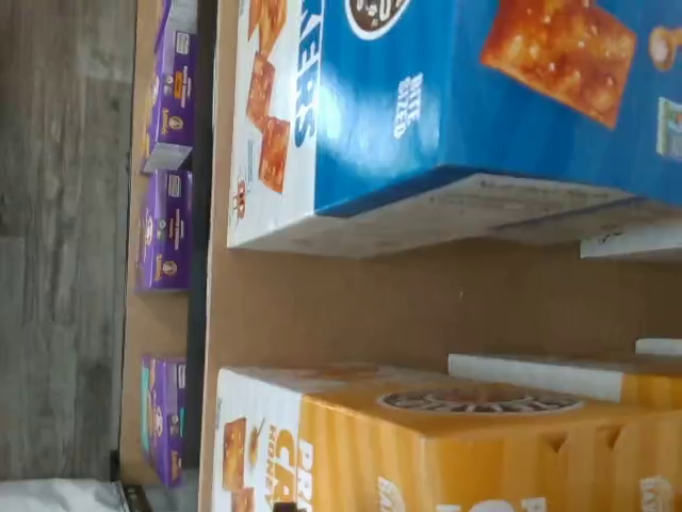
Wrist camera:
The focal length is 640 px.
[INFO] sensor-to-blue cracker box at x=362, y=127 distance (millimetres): 171
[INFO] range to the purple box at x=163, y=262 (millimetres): 751
